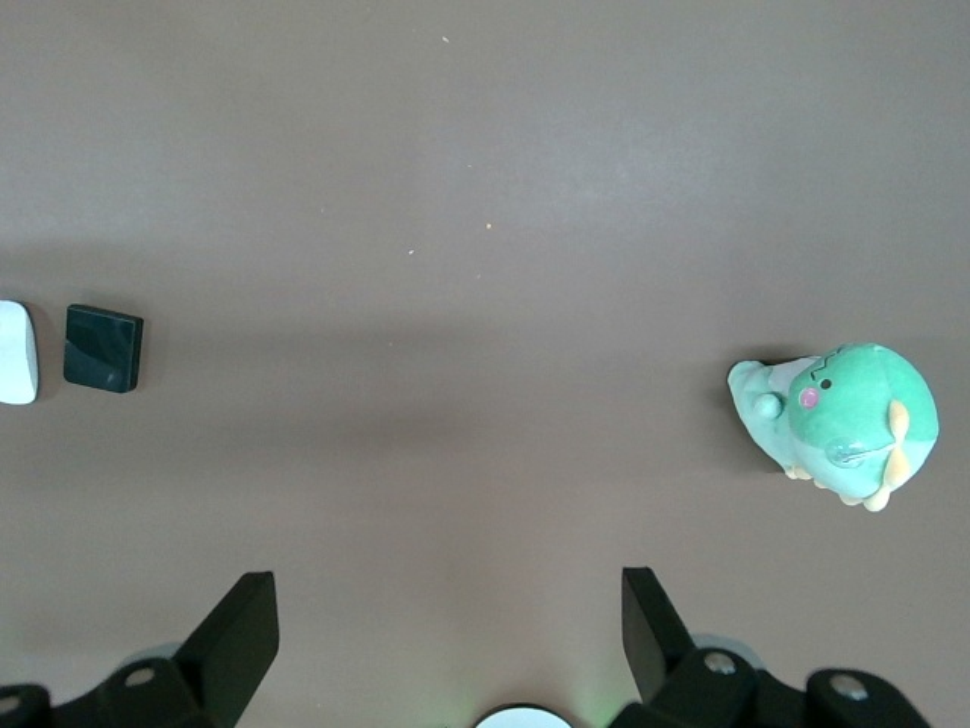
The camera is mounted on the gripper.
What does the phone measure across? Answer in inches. 3.1 inches
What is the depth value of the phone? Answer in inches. 24.1 inches
